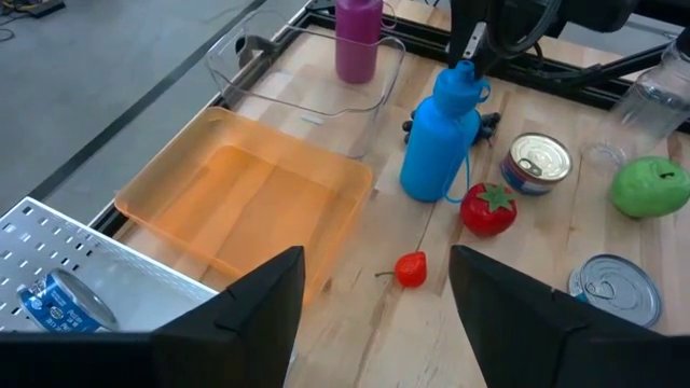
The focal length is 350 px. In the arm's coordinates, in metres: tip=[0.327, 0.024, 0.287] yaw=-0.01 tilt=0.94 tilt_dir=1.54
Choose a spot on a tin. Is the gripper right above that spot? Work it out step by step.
Tin: pixel (609, 283)
Where the gripper would land: (349, 377)
Gap right in the image ≈ 0.295 m
Gap up in the image ≈ 0.092 m
Image right, in the arm's axes = (cos(yaw), sin(yaw)) = (cos(-0.01), sin(-0.01)) = (1.000, -0.010)
Image up, in the arm's axes = (-sin(yaw), cos(yaw)) = (0.010, 1.000)
Move = gap right × image right + gap up × image up = 0.295 × (1.000, -0.010) + 0.092 × (0.010, 1.000) = (0.296, 0.089) m
New position = tip + move = (0.327, 0.024) + (0.296, 0.089) = (0.623, 0.113) m
Length of the move = √(0.296² + 0.089²) = 0.309 m
Lined up (within 0.02 m)? 0.309 ≥ 0.02, so no
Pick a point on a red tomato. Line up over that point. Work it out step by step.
Red tomato: pixel (487, 206)
Where the gripper would land: (349, 377)
Gap right in the image ≈ 0.163 m
Gap up in the image ≈ 0.177 m
Image right, in the arm's axes = (cos(yaw), sin(yaw)) = (cos(-0.01), sin(-0.01)) = (1.000, -0.010)
Image up, in the arm's axes = (-sin(yaw), cos(yaw)) = (0.010, 1.000)
Move = gap right × image right + gap up × image up = 0.163 × (1.000, -0.010) + 0.177 × (0.010, 1.000) = (0.165, 0.175) m
New position = tip + move = (0.327, 0.024) + (0.165, 0.175) = (0.492, 0.199) m
Length of the move = √(0.165² + 0.175²) = 0.241 m
Already lined up (within 0.02 m)? 0.241 ≥ 0.02, so no
